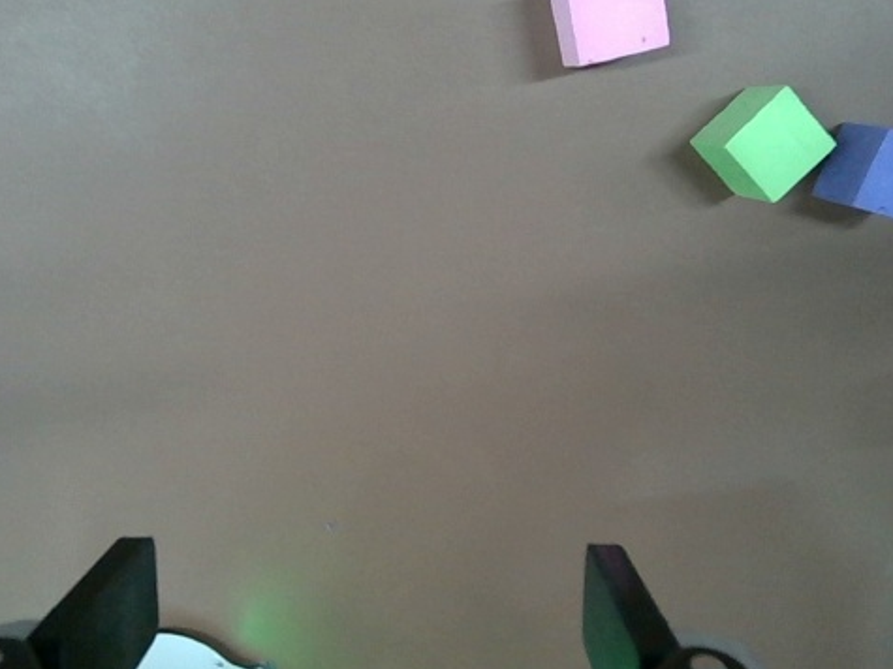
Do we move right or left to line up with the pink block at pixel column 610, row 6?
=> right
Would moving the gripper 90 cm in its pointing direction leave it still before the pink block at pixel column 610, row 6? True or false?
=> false
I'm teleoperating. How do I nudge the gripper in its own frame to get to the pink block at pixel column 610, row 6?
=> right 14.0 cm, up 23.5 cm, forward 35.0 cm
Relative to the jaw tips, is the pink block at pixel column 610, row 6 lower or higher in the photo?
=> higher
